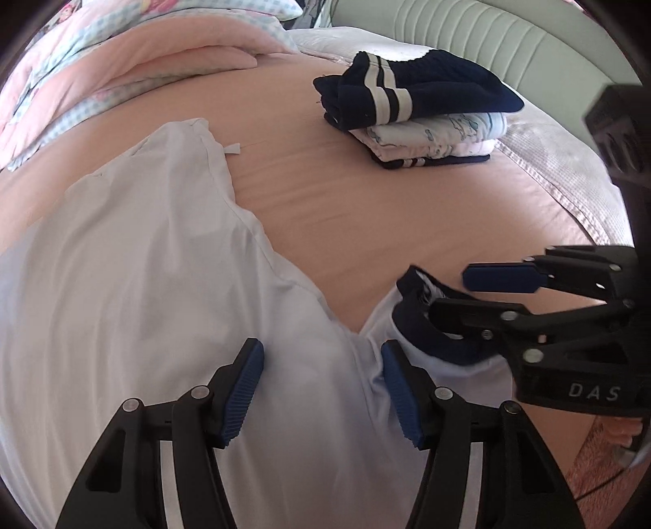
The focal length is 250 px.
Can you measure point (x=474, y=198) to the pink bedsheet at (x=366, y=212)? [cm] about 12 cm
Need to know if point (x=257, y=121) is further from the camera than point (x=172, y=92). True or false? false
At what distance from the camera does the pink bedsheet at (x=366, y=212) appear? [cm] about 17 cm
